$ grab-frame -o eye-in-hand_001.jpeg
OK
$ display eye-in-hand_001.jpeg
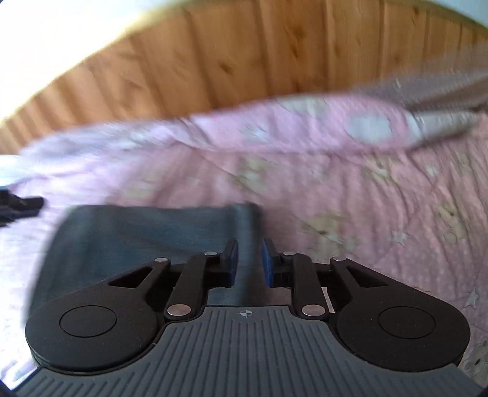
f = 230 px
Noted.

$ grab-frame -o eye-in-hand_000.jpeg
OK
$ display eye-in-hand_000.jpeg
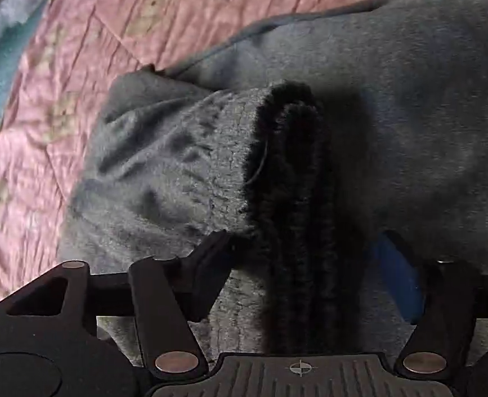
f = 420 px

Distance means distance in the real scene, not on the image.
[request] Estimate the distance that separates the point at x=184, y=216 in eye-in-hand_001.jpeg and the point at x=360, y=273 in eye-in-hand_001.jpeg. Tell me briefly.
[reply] Approximately 21.4 cm.
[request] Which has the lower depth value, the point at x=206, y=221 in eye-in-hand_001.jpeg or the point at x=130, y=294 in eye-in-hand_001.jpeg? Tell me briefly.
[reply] The point at x=130, y=294 in eye-in-hand_001.jpeg.
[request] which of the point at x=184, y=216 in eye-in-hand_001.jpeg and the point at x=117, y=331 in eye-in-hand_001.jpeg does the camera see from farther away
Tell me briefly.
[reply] The point at x=184, y=216 in eye-in-hand_001.jpeg.
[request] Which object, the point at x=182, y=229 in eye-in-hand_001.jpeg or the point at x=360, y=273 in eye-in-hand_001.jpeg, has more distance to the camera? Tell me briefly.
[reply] The point at x=182, y=229 in eye-in-hand_001.jpeg is further away.
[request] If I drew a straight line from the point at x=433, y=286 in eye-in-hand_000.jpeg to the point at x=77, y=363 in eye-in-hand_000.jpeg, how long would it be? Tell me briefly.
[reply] approx 7.2 cm
